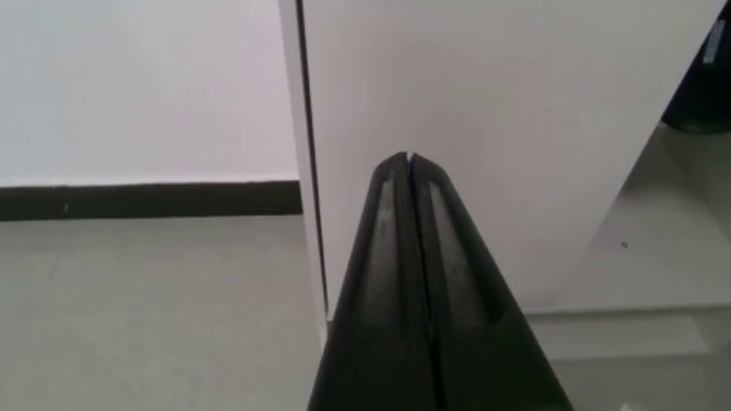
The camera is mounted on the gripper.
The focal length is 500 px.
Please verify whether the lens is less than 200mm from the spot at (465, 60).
no
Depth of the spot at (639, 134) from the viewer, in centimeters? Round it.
about 38cm
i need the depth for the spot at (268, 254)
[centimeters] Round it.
about 78cm
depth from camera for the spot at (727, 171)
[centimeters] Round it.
about 65cm
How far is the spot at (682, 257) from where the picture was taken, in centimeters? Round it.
about 64cm
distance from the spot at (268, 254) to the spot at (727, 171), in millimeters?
about 657mm
